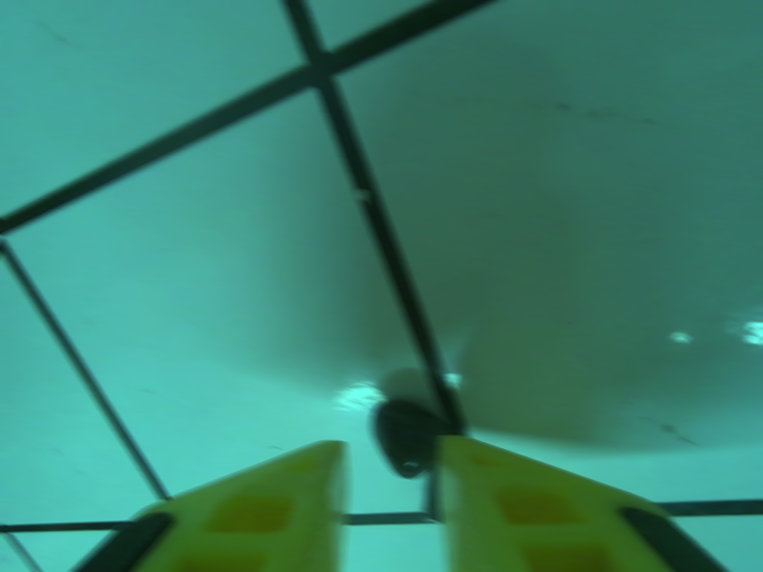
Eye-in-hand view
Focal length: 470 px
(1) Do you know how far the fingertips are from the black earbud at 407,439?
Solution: approximately 0.7 cm
